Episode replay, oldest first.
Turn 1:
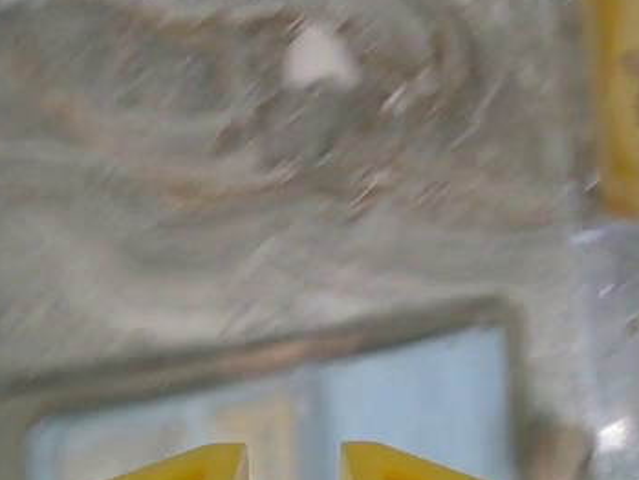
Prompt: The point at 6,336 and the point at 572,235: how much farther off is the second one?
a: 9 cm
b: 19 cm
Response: a: 9 cm

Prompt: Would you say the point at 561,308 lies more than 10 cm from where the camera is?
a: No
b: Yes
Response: b: Yes

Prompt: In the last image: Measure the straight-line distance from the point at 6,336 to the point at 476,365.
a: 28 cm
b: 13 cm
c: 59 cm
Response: b: 13 cm

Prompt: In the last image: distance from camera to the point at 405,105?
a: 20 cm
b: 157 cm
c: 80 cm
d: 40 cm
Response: a: 20 cm

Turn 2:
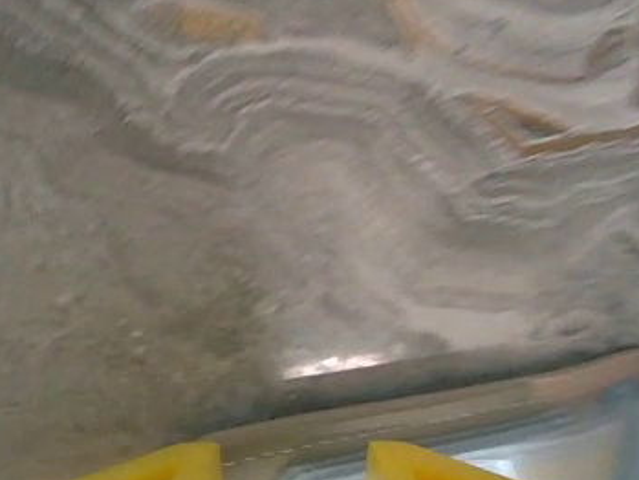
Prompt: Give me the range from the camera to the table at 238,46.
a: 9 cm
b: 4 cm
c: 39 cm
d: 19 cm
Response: a: 9 cm

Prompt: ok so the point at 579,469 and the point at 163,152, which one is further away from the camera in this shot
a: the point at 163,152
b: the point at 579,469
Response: b: the point at 579,469

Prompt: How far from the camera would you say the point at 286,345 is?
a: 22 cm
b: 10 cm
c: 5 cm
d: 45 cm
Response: b: 10 cm

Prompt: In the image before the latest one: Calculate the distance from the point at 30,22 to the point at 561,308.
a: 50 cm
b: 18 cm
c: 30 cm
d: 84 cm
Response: b: 18 cm

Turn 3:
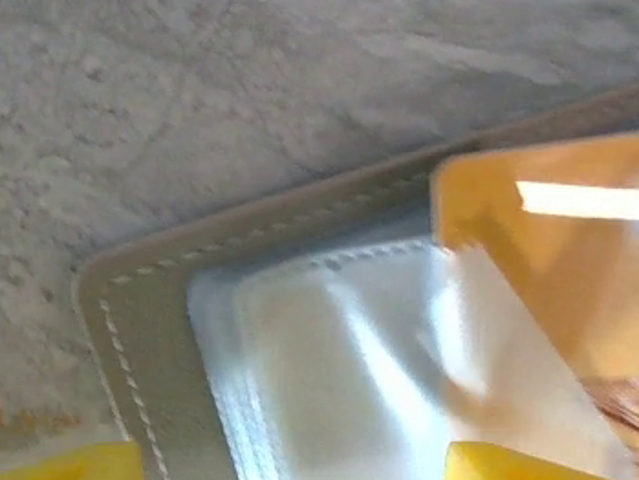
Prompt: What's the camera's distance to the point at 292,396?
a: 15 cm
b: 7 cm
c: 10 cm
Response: c: 10 cm

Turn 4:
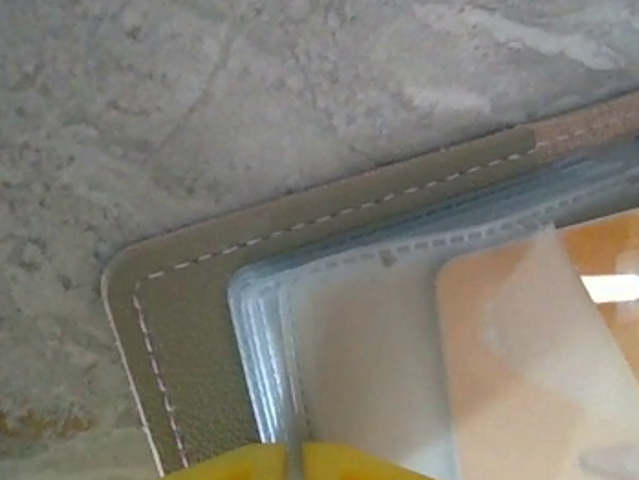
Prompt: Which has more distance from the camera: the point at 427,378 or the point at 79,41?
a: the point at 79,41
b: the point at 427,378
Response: b: the point at 427,378

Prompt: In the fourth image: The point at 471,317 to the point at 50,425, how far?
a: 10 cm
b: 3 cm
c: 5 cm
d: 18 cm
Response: c: 5 cm

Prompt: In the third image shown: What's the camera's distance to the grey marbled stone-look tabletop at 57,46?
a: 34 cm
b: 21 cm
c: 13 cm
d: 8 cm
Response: d: 8 cm

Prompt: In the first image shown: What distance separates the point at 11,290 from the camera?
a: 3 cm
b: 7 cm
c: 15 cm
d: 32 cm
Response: c: 15 cm

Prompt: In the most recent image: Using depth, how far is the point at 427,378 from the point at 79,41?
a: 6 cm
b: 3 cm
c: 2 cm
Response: a: 6 cm

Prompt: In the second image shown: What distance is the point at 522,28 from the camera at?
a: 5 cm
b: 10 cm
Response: b: 10 cm

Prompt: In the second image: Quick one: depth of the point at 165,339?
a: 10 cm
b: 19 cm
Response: a: 10 cm

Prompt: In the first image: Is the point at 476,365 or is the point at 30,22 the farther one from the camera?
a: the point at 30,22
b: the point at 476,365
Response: b: the point at 476,365

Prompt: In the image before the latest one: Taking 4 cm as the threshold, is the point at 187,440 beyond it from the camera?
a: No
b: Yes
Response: b: Yes

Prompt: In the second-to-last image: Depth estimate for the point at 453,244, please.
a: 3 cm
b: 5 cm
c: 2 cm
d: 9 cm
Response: d: 9 cm

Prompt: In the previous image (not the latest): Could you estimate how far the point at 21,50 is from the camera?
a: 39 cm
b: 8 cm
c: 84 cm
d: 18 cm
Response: b: 8 cm

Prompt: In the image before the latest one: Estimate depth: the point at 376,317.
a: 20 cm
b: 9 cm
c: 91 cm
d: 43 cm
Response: b: 9 cm

